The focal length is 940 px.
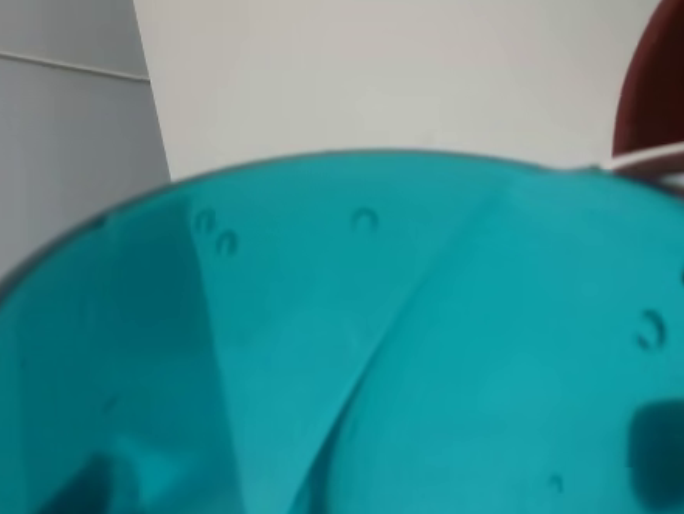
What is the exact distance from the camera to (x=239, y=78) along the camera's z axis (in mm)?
443

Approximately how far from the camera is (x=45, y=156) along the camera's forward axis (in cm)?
54.1

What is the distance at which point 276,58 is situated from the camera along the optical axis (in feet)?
1.374

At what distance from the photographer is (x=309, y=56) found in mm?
398

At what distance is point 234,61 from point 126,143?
0.159m

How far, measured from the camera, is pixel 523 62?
299 millimetres

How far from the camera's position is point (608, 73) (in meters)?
0.272

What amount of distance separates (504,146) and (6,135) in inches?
13.03

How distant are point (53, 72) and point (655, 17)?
0.457m

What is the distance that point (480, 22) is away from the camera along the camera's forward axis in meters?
0.317

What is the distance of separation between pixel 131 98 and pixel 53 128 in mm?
61

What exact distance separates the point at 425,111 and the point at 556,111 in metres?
0.061

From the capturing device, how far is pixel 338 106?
1.244ft

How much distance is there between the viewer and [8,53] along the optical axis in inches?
21.30

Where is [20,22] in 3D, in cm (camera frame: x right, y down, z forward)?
(-18.7, -13.7, 55.0)

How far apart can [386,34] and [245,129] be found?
105mm

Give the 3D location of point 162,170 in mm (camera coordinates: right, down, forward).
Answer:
(-113, -55, 592)

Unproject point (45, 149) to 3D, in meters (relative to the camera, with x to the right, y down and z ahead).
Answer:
(-0.170, -0.062, 0.543)
